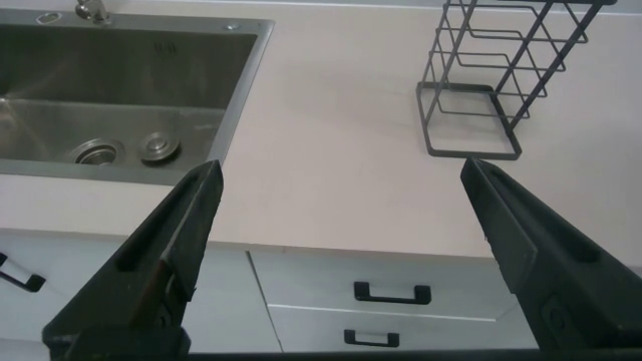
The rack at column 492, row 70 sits 20.9 inches from the camera.
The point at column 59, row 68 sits 25.9 inches from the camera.
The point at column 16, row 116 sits 26.9 inches from the camera.
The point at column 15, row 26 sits 23.9 inches from the camera.
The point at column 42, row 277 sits 17.6 inches from the camera.
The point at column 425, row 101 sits 18.1 inches from the camera.
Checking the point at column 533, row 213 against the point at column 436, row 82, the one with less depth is the point at column 533, row 213.
